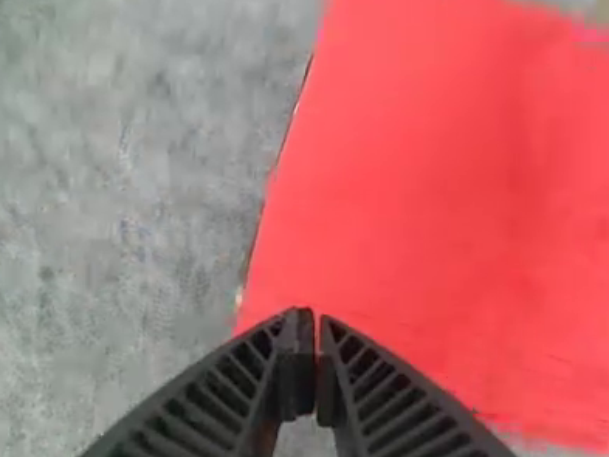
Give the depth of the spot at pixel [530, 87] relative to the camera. 0.265 m
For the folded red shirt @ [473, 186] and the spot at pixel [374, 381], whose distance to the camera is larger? the folded red shirt @ [473, 186]
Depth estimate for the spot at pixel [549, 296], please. 0.260 m
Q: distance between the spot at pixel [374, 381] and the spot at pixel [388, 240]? 0.145 m
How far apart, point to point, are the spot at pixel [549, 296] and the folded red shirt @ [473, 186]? 0.051 m
